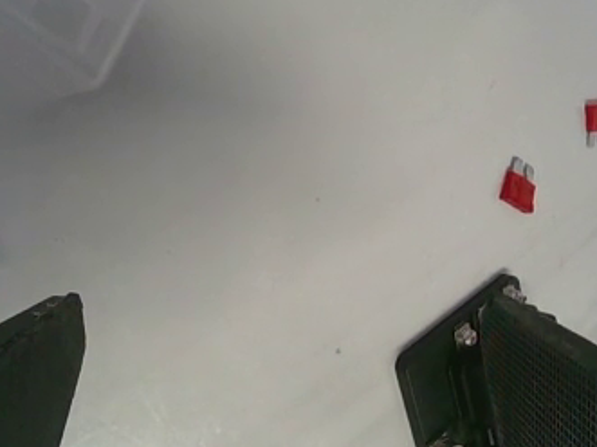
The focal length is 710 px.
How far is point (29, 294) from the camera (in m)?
0.169
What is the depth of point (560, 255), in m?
0.309
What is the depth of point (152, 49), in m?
0.183
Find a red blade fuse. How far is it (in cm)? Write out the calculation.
Location: (520, 188)
Opposite edges: (516, 207), (521, 160)
Span in the image = √((521 - 516)² + (207 - 160)²) = 47 px
Real span ≈ 2.0 cm
Distance = focal length × real span / span in the image = 710 × 2.0 / 47 = 30.2 cm
